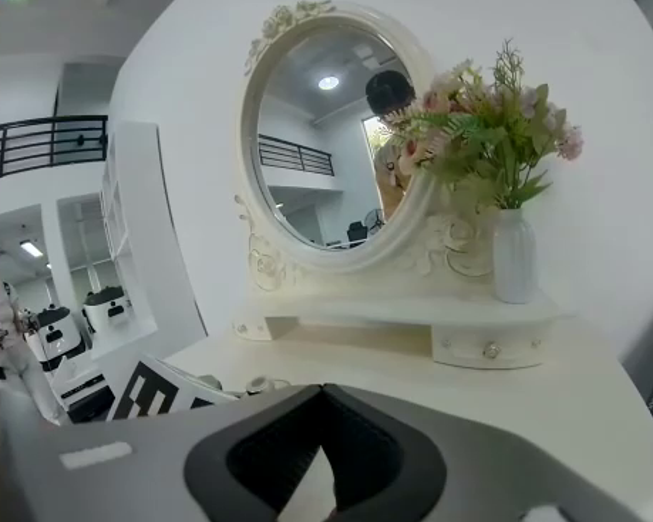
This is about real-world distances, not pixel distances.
(1) Give an estimate of the distance between point (420, 128) and point (147, 182). Round it.
Solution: roughly 128 cm
(2) depth check: point (137, 408) vs point (383, 300), which is farther
Solution: Point (383, 300) sits farther back.
(3) From the camera, how far is point (332, 131)? Round it.
Solution: 45 cm from the camera.
